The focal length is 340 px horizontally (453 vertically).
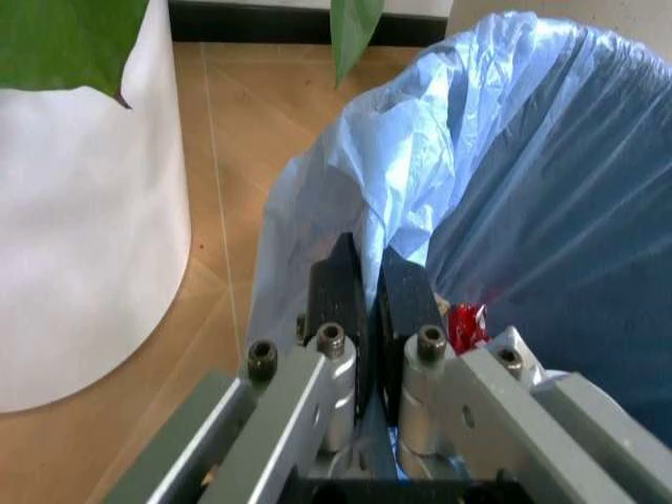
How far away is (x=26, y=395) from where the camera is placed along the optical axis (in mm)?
337

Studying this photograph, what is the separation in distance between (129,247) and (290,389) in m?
0.31

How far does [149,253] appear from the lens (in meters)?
0.35

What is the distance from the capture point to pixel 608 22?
347 millimetres

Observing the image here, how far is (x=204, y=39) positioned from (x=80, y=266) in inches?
21.56

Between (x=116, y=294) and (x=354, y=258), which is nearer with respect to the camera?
(x=354, y=258)

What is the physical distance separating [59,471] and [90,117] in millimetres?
291

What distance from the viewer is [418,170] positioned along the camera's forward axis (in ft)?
0.40

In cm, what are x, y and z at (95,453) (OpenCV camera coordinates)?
(-25.5, 16.0, 36.0)

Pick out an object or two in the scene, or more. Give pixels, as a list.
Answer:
- red scrap (465, 322)

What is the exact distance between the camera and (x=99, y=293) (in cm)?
31.3

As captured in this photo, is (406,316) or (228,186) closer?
(406,316)

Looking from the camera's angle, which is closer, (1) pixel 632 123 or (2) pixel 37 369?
(1) pixel 632 123

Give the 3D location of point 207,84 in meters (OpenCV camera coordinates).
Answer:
(-0.239, -0.242, 0.644)

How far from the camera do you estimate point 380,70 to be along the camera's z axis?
0.79m

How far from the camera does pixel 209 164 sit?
0.56 m

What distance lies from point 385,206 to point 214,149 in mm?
524

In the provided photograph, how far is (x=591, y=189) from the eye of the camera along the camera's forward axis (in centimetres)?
18.3
